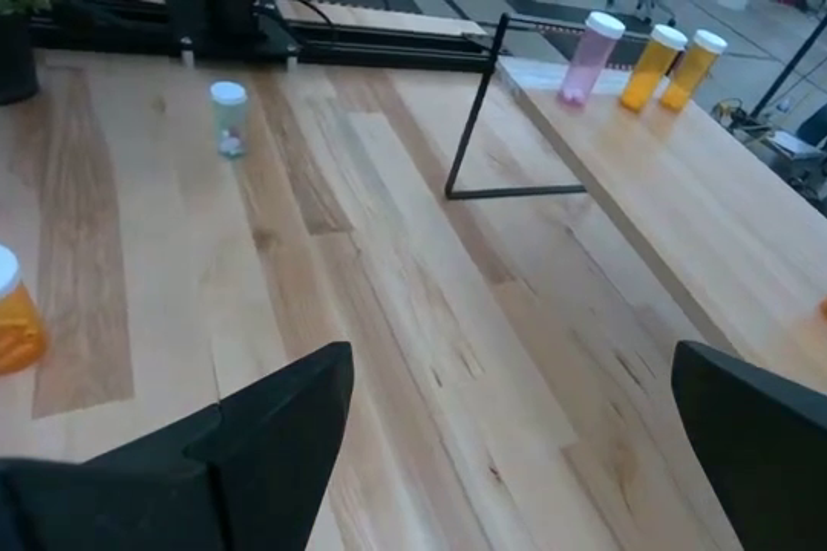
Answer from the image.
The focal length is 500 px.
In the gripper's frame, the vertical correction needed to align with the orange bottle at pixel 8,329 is 0.062 metres down.
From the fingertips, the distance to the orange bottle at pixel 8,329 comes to 0.296 metres.
